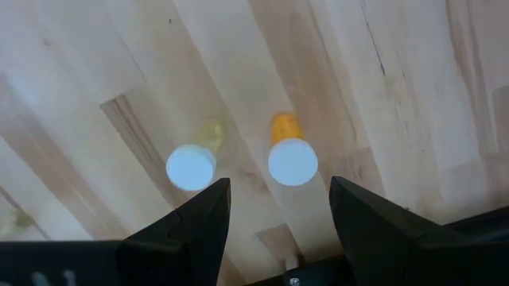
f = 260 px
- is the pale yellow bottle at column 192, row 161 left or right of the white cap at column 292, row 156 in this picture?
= left
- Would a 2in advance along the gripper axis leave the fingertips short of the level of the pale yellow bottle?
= No
